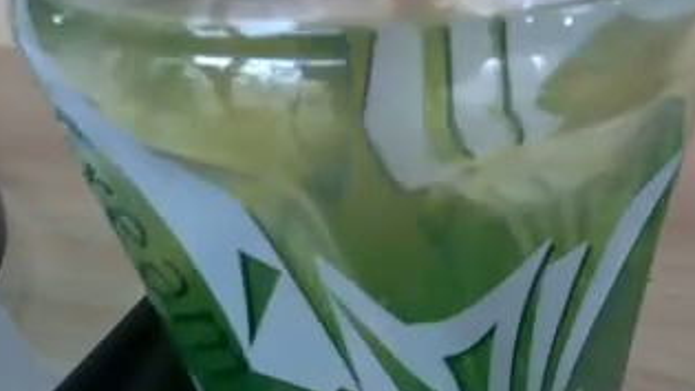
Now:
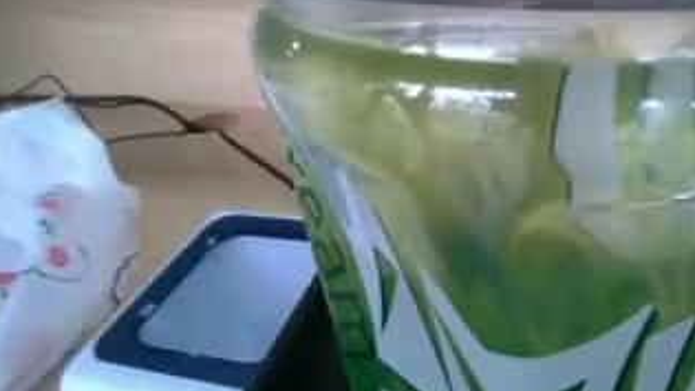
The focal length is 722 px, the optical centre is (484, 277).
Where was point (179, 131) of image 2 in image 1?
out of view
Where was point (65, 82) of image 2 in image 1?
out of view
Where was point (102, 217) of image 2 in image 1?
out of view
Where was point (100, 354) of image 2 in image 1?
out of view
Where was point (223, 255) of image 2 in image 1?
out of view
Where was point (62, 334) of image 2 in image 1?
out of view
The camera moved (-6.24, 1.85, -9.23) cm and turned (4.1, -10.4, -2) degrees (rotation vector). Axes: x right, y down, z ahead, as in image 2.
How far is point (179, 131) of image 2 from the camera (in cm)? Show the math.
In image 1: out of view, so can't triangulate
Depth ≈ 63.6 cm
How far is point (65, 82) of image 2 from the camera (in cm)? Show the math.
In image 1: out of view, so can't triangulate
Depth ≈ 71.1 cm
